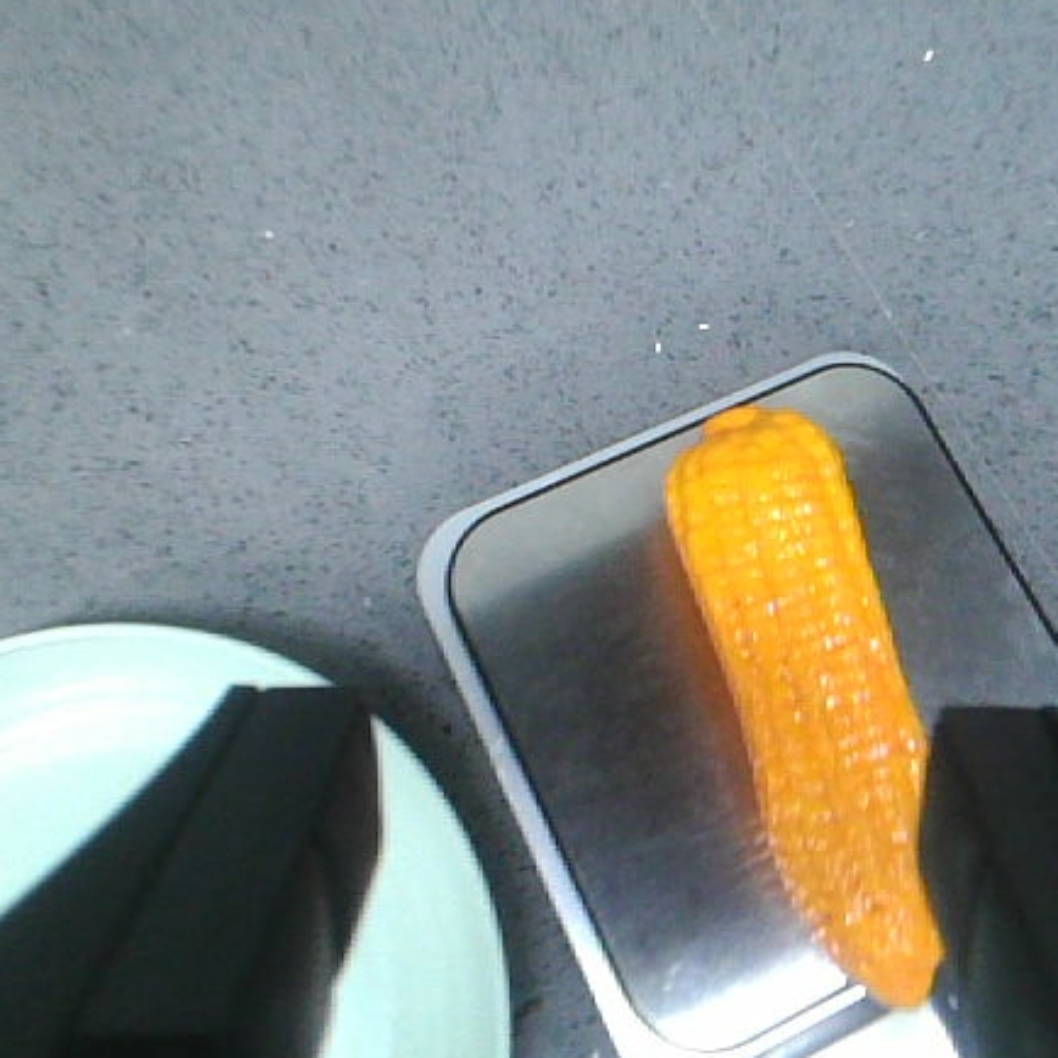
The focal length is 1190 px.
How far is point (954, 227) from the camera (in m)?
0.39
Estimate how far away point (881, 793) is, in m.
0.26
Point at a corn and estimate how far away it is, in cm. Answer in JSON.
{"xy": [761, 508], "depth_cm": 26.7}
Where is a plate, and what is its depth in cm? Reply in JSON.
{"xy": [13, 742], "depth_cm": 30.3}
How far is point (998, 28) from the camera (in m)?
0.41
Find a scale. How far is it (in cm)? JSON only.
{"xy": [561, 608], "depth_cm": 29.9}
